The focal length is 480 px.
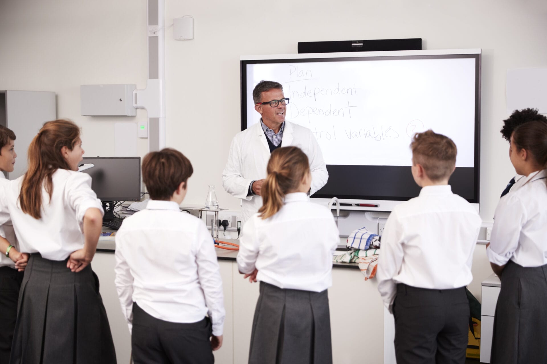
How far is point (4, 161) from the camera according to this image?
217cm

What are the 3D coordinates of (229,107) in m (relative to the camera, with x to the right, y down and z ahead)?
(-0.35, -0.60, 3.86)

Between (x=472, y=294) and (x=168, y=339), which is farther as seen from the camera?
(x=472, y=294)

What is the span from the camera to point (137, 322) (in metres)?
1.63

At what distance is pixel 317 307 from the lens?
1665mm

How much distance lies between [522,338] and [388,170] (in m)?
1.79

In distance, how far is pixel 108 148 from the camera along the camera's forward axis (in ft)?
13.7

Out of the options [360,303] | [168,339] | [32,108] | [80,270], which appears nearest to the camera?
[168,339]

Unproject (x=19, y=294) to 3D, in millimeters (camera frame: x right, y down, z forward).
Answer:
(-1046, 464, 1981)

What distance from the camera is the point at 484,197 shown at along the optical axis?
344cm

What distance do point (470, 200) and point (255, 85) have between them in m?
1.77

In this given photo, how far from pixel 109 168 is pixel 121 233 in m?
2.05

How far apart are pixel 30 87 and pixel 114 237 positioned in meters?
2.09

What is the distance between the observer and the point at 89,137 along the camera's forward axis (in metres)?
4.21

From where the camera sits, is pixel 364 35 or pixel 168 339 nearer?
pixel 168 339

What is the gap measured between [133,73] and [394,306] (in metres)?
3.12

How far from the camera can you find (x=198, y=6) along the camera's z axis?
152 inches

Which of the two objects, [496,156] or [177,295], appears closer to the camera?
[177,295]

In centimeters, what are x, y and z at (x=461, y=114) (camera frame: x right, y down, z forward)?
(131, -47, 334)

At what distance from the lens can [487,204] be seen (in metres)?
3.44

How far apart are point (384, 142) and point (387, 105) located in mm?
269

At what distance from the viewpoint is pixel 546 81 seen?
3.26 meters

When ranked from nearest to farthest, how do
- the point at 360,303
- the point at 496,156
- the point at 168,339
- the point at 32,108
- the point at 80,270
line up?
the point at 168,339 < the point at 80,270 < the point at 360,303 < the point at 496,156 < the point at 32,108
